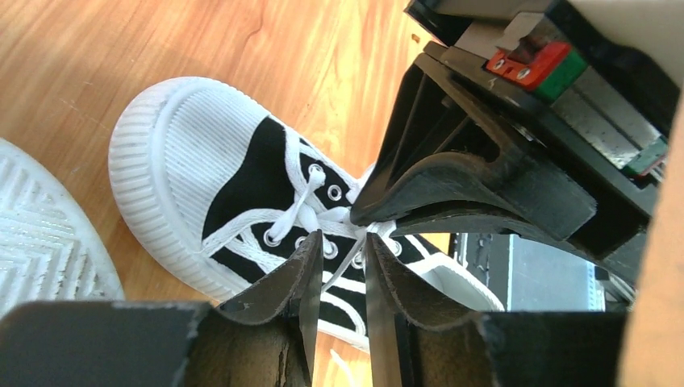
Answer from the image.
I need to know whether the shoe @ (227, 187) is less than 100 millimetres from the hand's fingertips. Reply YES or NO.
YES

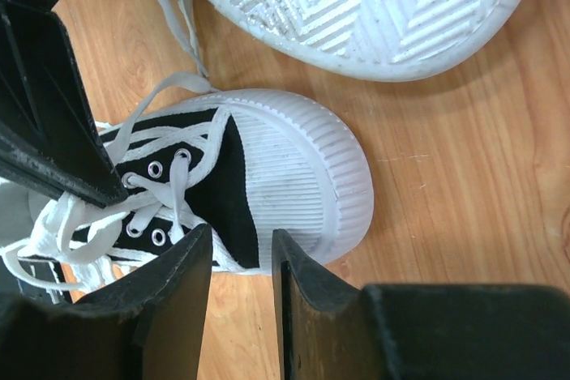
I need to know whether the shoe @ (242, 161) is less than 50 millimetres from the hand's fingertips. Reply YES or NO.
YES

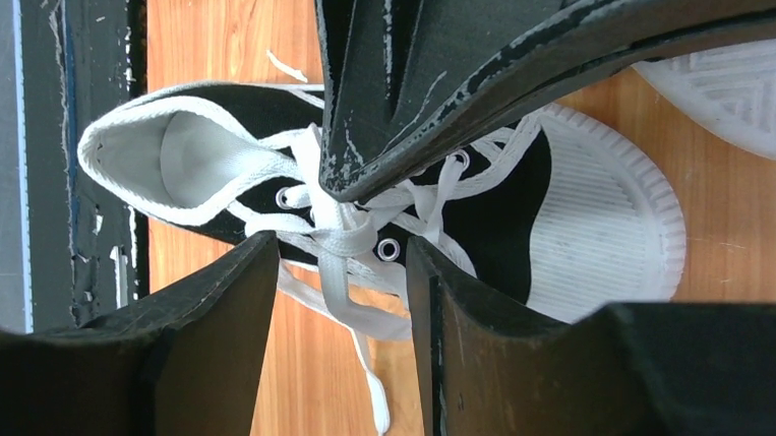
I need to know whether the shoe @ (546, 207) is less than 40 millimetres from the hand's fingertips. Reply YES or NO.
NO

